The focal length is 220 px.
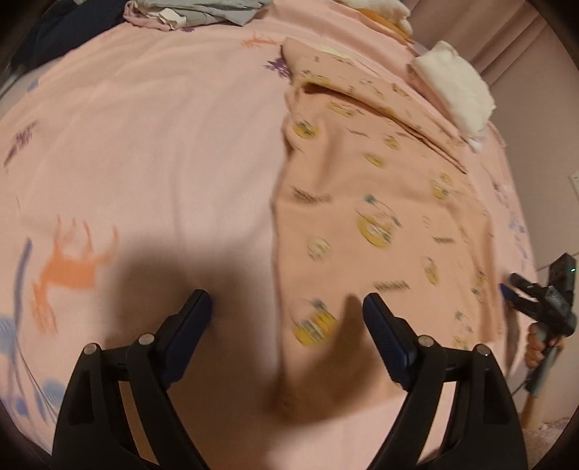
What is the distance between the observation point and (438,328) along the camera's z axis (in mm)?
142

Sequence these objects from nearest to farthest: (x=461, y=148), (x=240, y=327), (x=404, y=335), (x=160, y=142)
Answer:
(x=404, y=335) → (x=240, y=327) → (x=160, y=142) → (x=461, y=148)

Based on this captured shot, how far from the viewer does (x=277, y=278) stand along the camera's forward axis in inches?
4.65

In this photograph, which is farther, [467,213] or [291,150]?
[467,213]

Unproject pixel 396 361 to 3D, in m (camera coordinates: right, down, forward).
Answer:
(0.040, 0.047, 0.067)

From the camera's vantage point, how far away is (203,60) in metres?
0.18

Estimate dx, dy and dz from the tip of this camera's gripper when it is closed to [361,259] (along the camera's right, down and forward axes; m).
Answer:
(0.047, -0.020, 0.011)

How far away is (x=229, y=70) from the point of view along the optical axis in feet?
0.60

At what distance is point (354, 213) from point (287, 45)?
1.010ft

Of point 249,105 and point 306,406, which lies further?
point 249,105

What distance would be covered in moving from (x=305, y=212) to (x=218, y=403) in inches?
4.80

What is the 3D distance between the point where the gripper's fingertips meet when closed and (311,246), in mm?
32

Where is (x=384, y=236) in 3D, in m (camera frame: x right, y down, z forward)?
(0.071, 0.000, 0.158)

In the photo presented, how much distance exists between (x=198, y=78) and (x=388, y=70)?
474 mm

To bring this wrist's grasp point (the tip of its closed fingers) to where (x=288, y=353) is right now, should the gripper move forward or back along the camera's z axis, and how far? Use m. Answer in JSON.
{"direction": "back", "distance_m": 0.028}

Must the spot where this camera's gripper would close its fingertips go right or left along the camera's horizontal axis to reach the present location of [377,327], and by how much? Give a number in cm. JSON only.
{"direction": "right", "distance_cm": 4.0}

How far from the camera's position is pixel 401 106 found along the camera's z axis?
275mm

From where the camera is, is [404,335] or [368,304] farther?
[368,304]

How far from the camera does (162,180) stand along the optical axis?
0.379 ft

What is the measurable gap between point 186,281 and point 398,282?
137 mm

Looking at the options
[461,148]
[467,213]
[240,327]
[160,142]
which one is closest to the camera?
[240,327]

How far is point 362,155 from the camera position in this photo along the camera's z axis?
0.19 meters

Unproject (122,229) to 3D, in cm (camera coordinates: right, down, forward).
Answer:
(-9.2, -0.4, 9.6)

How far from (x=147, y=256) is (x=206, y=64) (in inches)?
8.44

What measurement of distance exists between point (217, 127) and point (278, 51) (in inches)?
8.59

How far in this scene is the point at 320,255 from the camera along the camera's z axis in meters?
0.13

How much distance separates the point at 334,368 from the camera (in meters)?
0.10
